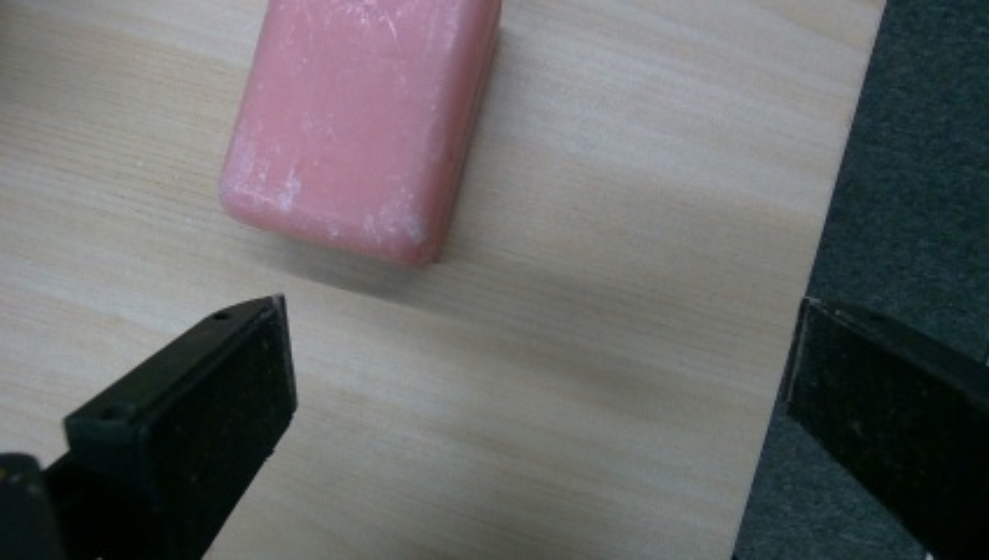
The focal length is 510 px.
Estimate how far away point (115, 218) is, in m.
0.153
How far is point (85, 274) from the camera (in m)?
0.153
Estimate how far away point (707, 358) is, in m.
0.138
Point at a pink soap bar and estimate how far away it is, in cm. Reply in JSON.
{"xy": [348, 152], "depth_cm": 11.6}
